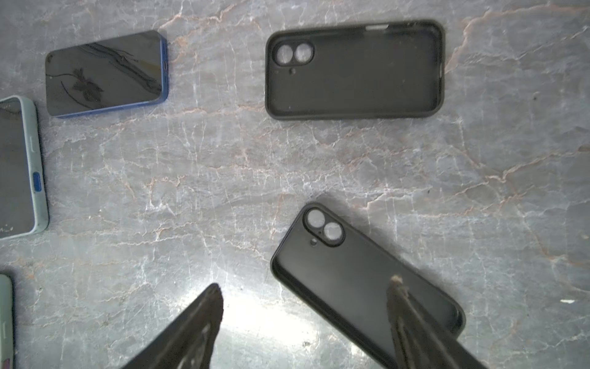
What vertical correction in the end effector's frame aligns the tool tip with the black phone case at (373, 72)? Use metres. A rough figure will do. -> 0.08 m up
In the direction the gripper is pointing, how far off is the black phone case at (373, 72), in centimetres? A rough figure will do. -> 14 cm
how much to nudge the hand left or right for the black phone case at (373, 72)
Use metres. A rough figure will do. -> 0.06 m right
